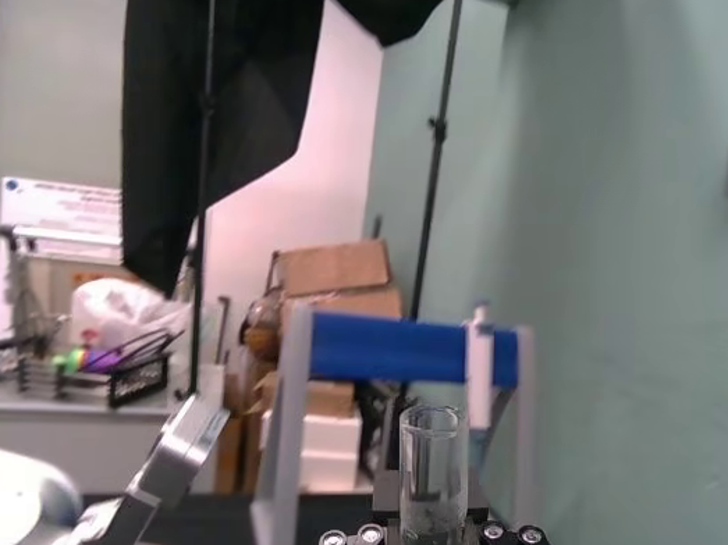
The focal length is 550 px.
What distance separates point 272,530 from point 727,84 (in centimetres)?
85.9

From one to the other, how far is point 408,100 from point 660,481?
6.044 feet

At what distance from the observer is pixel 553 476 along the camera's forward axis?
107.6 centimetres

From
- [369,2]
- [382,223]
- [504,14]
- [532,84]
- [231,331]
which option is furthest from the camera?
[231,331]

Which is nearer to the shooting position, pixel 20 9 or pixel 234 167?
pixel 234 167

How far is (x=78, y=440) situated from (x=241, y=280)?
158.9 cm

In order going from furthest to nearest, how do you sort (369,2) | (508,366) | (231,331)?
(231,331) > (369,2) > (508,366)

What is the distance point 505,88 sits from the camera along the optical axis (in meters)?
1.46

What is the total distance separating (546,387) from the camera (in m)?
1.13

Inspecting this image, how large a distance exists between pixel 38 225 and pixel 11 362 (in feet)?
5.06

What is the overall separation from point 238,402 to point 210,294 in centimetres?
58.3

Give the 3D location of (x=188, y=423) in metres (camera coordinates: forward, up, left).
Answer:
(0.278, -0.076, 0.088)

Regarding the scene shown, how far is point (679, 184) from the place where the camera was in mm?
847

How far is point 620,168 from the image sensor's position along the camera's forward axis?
98.6 cm

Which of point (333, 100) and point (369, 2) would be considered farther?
point (333, 100)

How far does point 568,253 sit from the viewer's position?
3.649 feet

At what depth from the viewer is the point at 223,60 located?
3.905ft

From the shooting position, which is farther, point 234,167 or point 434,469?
point 234,167

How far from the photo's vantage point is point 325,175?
2.76 m

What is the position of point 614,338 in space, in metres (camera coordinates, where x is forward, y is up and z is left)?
(0.950, -0.118, -0.448)

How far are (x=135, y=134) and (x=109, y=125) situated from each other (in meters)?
1.78

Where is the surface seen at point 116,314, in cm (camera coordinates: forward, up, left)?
(136.7, -10.5, 60.4)

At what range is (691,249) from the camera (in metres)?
0.81
